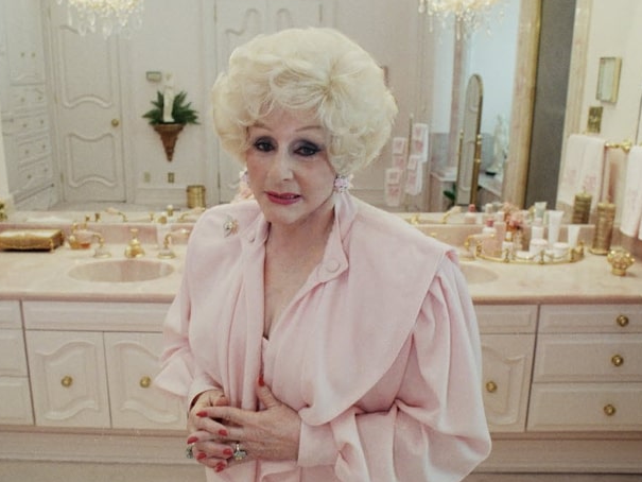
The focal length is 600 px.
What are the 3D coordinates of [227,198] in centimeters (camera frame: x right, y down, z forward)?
(-42, -19, 263)

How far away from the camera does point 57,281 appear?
2.28m

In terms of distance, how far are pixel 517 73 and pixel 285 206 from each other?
2020 millimetres

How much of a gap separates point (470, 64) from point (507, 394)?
1.36 meters

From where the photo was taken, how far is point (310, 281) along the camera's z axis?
1061 mm

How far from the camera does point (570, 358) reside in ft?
7.68

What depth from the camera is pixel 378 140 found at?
3.54 feet

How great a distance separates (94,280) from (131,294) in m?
0.44

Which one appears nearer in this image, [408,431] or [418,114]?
[408,431]

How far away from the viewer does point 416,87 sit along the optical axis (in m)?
2.50

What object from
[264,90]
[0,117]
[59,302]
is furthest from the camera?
[0,117]

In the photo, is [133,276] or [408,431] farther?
[133,276]

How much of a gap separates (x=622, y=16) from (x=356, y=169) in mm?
2121

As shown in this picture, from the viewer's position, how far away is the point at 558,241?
280 cm

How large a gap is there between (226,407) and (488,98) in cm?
204

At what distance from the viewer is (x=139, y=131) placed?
250 cm

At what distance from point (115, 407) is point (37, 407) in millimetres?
311

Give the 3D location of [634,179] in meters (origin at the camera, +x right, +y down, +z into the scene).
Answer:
(1.26, -0.25, 2.50)

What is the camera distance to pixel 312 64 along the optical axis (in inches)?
38.2

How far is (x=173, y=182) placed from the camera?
8.51 feet

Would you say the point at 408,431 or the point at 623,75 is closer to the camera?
the point at 408,431

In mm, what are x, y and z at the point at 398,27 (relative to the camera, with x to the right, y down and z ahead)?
(315, -877, 2450)

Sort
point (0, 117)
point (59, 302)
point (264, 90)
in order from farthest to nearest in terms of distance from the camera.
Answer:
point (0, 117) → point (59, 302) → point (264, 90)
